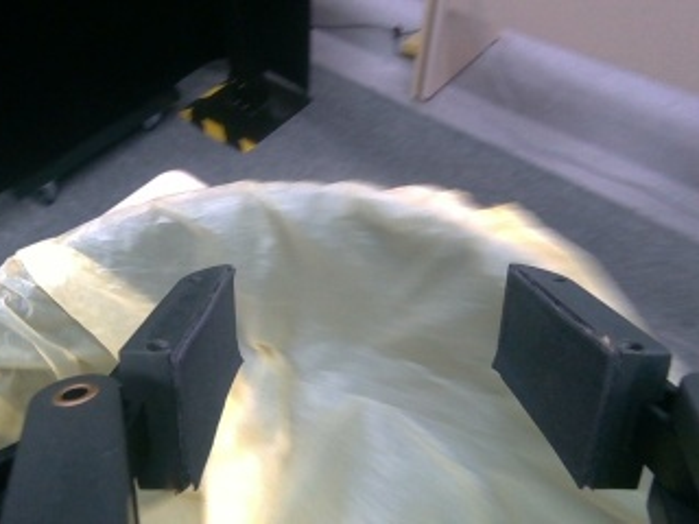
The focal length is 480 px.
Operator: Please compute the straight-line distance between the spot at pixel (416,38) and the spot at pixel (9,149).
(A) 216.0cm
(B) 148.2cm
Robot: (B)
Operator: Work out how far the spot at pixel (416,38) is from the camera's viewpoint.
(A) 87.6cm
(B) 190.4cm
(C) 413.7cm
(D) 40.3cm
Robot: (B)
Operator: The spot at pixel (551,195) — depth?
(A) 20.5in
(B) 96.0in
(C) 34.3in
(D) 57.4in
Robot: (D)
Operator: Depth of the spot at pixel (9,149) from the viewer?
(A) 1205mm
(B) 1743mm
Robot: (A)
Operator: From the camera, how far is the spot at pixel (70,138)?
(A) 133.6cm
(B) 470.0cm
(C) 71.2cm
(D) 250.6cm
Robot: (A)
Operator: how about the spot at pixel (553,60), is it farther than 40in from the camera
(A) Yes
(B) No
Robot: (A)
